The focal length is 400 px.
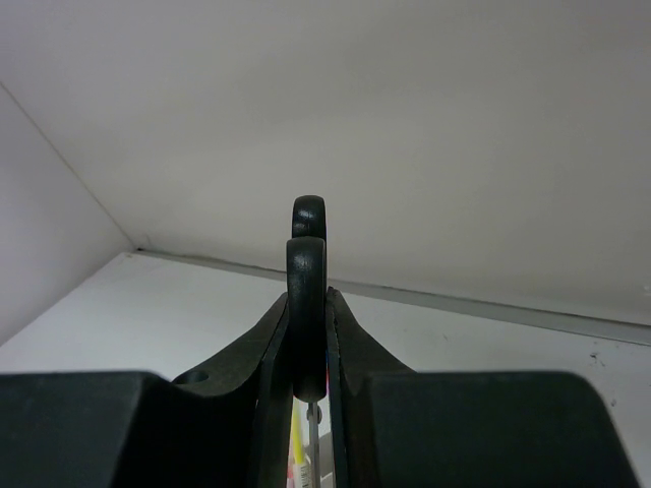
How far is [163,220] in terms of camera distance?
0.798 metres

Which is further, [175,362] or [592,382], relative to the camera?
[175,362]

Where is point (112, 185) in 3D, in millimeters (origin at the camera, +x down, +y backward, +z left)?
(-128, -832, 448)

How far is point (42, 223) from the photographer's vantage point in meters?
0.892

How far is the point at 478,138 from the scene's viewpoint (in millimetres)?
327

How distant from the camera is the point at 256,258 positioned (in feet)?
2.228

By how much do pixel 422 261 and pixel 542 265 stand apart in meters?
0.127

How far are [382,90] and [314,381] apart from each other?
0.294 meters

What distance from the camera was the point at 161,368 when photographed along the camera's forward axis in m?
0.554

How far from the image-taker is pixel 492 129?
1.037 ft

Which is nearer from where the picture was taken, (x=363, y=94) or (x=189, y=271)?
(x=363, y=94)

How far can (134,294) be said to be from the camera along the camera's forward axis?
0.769 meters

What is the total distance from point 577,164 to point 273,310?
28.2cm

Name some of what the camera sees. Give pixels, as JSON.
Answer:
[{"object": "pale yellow stick", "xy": [298, 446]}]

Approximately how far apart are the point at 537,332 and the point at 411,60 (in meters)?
0.272

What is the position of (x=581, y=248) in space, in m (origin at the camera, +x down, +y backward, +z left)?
(0.002, -0.343, -0.218)

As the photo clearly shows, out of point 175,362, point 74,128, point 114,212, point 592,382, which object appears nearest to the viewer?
point 592,382

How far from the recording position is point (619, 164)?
0.927ft
